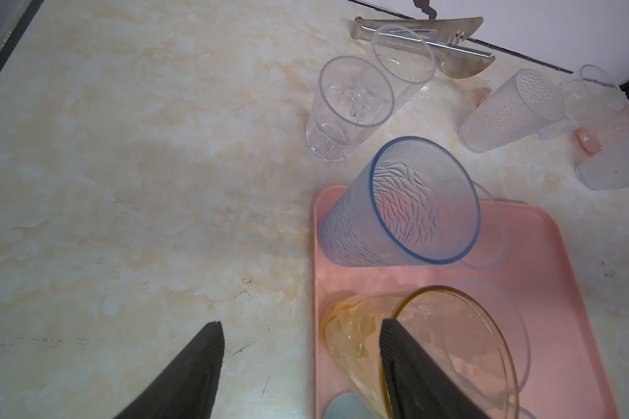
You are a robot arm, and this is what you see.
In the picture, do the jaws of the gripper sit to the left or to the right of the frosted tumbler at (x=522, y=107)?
Left.
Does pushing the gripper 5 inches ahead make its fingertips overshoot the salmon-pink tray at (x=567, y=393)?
Yes.
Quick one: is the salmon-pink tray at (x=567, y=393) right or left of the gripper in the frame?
Right.
